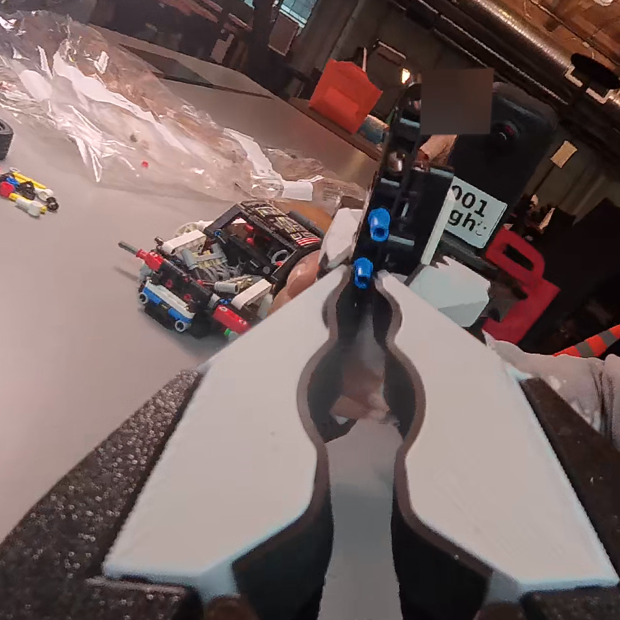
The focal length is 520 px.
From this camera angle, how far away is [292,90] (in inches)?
144.36

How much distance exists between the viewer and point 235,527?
0.228ft

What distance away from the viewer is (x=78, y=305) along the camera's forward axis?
340 millimetres

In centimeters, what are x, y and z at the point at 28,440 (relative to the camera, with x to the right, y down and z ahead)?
(-11.9, 5.8, 24.0)

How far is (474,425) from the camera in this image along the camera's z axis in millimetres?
82

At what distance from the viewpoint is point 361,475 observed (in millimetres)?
331

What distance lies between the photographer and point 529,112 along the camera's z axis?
25.0cm

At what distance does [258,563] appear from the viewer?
0.215ft

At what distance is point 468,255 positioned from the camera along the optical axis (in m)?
0.251

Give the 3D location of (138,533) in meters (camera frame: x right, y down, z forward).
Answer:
(-0.022, 0.030, 0.070)

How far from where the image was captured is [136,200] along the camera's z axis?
0.523 m

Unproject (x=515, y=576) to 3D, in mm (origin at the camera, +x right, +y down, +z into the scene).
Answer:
(25, 33, 60)
